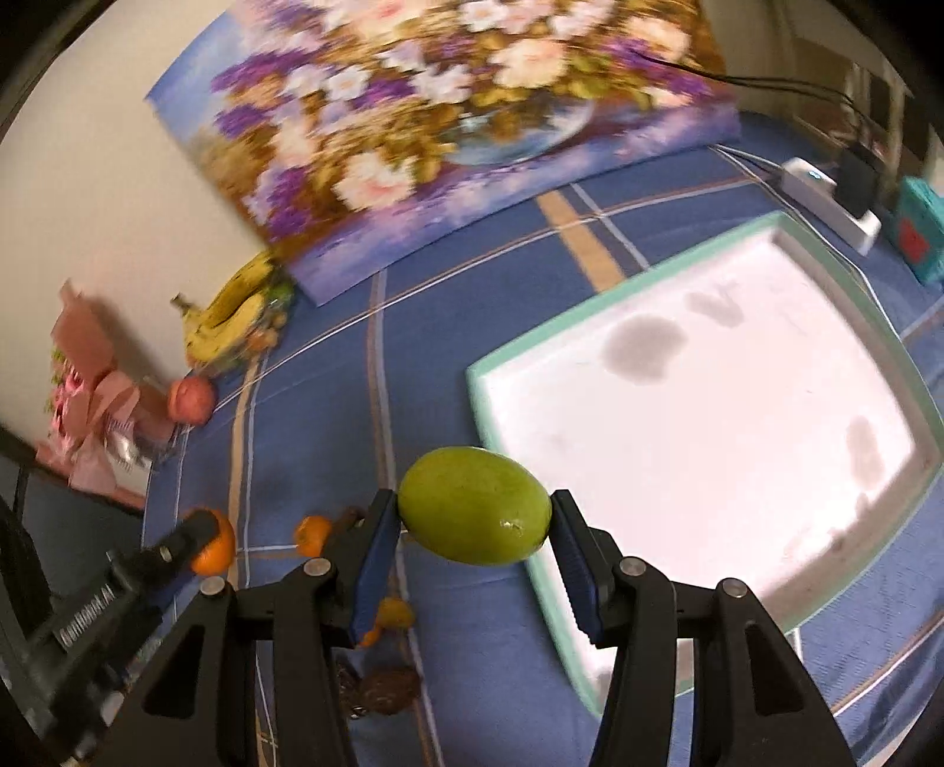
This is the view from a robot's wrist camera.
<question>If a tracker's offset is estimated x minus true x (rightward positive), and it put the estimate on the green fruit seen at (470, 504) when the truth was the orange seen at (312, 531), is the offset negative or positive?</question>
<answer>positive</answer>
<question>Does the left side of the frame lie nearer to the orange seen at (312, 531) than the right side does?</question>
<answer>yes</answer>
<question>If you set aside whichever of the dark wrinkled fruit seen at (388, 691) and the green fruit seen at (470, 504) is farther from the camera, is the dark wrinkled fruit seen at (388, 691) what remains?</question>
<answer>no</answer>
<question>If the camera faces along -z, as in OpenGL, which would have the larger z coordinate, the dark wrinkled fruit seen at (388, 691) or the green fruit seen at (470, 504)?</question>
<answer>the green fruit</answer>
<question>If the robot must leave behind whichever item appears nearer the bottom of the photo, which of the green fruit seen at (470, 504) or the dark wrinkled fruit seen at (388, 691) does it take?</question>
<answer>the green fruit</answer>
